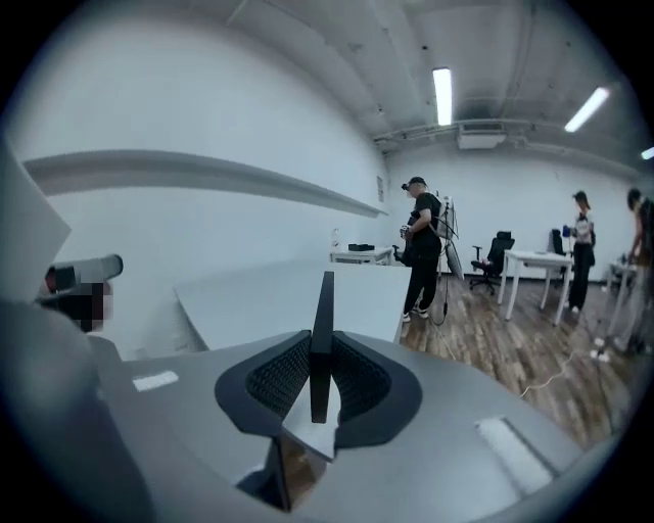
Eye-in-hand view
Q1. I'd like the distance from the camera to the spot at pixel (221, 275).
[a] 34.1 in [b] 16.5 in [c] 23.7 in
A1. [a]

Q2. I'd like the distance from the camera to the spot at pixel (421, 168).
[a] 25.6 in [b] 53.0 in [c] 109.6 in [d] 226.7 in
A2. [c]

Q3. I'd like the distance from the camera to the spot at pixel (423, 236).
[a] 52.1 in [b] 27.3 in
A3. [a]

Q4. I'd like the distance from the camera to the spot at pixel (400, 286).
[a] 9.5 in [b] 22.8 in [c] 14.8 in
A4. [b]

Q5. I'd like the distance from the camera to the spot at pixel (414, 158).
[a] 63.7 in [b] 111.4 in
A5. [b]

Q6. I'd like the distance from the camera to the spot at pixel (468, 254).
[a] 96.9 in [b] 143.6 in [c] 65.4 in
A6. [a]

